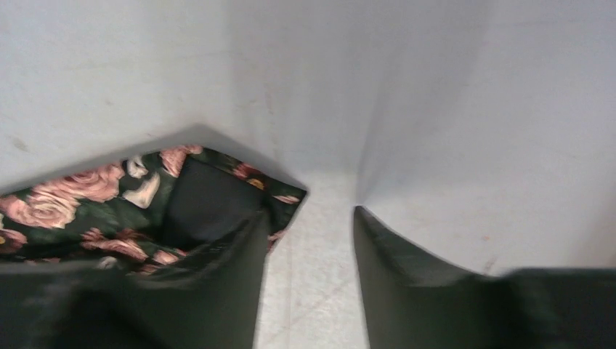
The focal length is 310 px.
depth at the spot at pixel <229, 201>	14 cm
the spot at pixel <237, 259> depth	9 cm
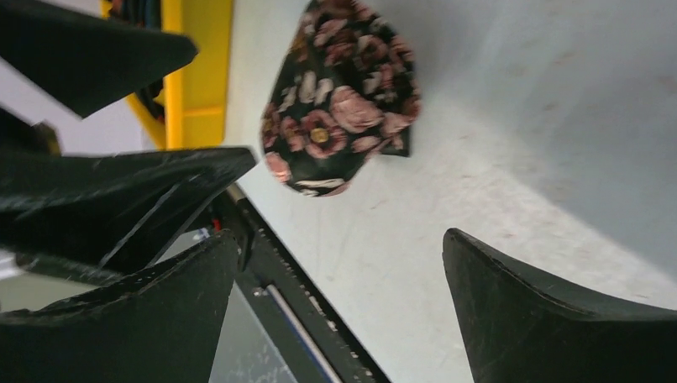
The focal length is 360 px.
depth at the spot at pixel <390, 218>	23 cm
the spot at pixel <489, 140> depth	17 cm
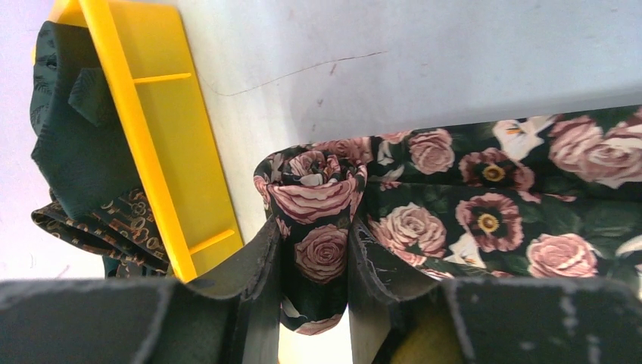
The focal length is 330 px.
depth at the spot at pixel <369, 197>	16 cm
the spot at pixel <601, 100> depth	10 cm
